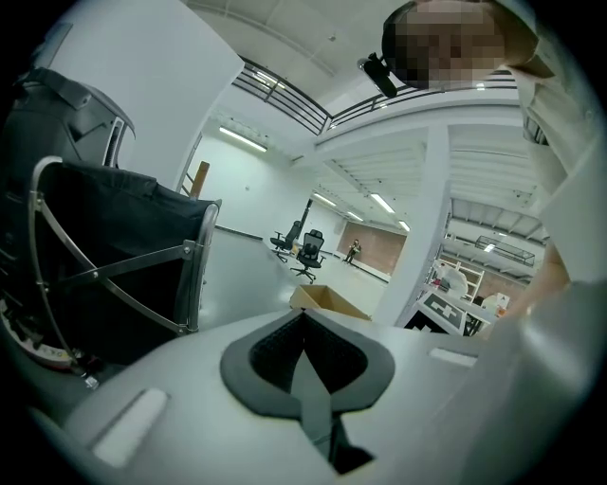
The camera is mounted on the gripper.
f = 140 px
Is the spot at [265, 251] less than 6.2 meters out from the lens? Yes.
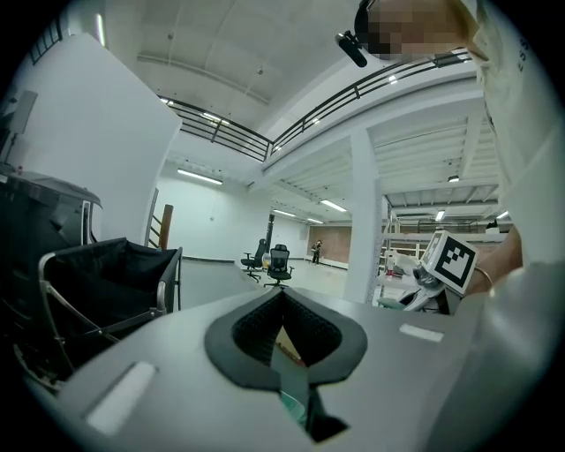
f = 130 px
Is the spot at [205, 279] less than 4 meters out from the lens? Yes.
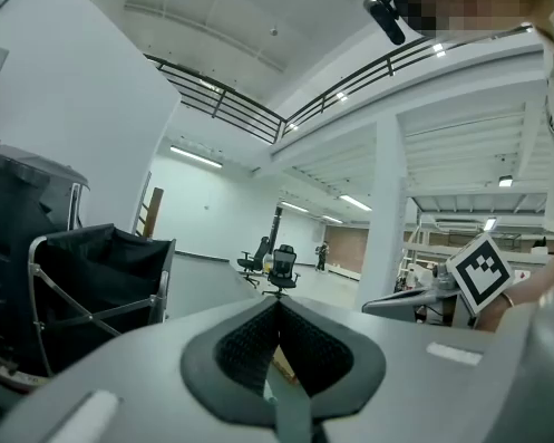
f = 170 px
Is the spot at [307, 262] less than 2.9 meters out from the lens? No.
